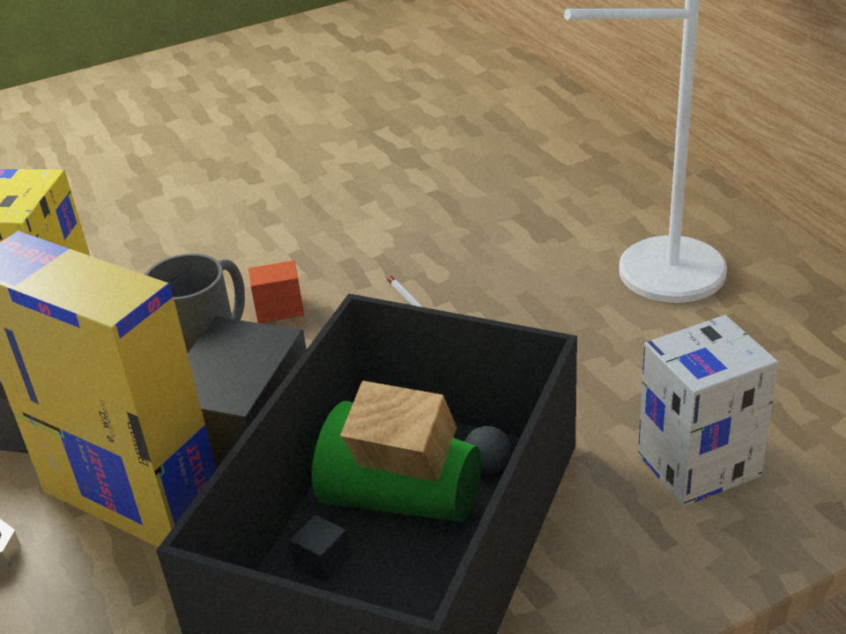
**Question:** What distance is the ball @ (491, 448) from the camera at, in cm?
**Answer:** 92 cm.

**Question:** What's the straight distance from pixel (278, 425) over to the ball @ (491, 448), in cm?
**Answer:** 18 cm.

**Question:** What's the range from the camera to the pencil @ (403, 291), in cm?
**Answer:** 116 cm.

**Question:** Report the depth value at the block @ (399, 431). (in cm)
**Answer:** 82 cm.

